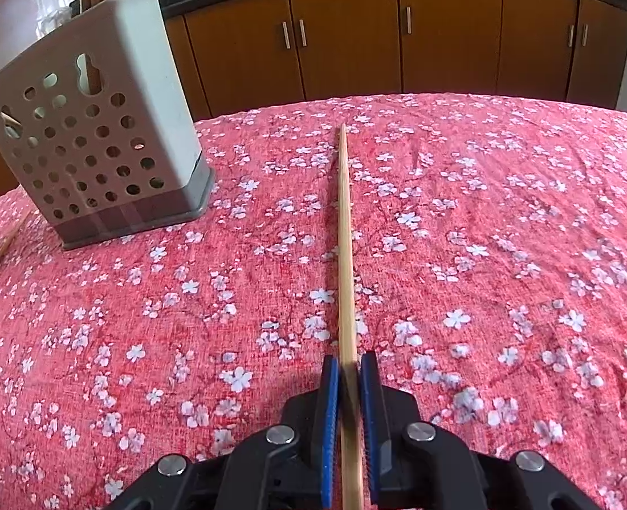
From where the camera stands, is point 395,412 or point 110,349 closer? point 395,412
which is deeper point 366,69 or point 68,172 point 366,69
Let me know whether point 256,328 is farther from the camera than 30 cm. no
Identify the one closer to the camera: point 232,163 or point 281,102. point 232,163
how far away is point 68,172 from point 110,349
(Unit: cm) ~11.6 cm
